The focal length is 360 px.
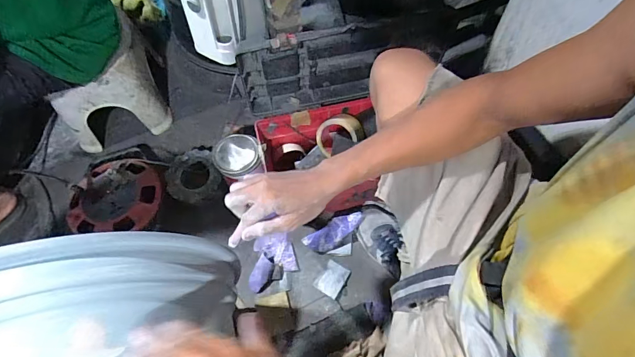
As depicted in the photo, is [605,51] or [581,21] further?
[581,21]

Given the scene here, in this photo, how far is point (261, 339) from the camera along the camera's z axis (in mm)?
365

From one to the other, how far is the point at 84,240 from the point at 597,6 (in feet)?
2.03

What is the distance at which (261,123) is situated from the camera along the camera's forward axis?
0.78 meters

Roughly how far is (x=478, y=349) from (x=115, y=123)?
956 millimetres

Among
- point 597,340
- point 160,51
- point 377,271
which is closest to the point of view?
point 597,340

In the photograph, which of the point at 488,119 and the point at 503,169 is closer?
the point at 488,119

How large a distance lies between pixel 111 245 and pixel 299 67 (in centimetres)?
45.5

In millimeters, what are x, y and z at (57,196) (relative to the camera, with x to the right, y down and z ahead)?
(-626, 42, 861)

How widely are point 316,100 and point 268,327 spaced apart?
482 millimetres

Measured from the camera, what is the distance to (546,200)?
311 millimetres

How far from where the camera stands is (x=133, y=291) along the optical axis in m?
0.39

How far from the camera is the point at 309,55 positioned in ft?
2.16

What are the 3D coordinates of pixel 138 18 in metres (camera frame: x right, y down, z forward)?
(-0.518, -0.464, 1.029)

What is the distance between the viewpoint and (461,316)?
38.2cm

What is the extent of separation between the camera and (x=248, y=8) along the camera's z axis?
0.61 m

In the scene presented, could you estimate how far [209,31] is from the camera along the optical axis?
0.61 m

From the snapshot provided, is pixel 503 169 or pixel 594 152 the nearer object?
pixel 594 152

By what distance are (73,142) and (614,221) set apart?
1.09 meters

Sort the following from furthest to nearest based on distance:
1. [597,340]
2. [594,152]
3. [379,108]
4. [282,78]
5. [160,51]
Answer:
[160,51] → [282,78] → [379,108] → [594,152] → [597,340]

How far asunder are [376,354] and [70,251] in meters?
0.53

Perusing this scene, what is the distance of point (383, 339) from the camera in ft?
2.25

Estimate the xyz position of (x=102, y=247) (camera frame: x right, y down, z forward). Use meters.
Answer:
(-0.232, 0.074, 0.386)
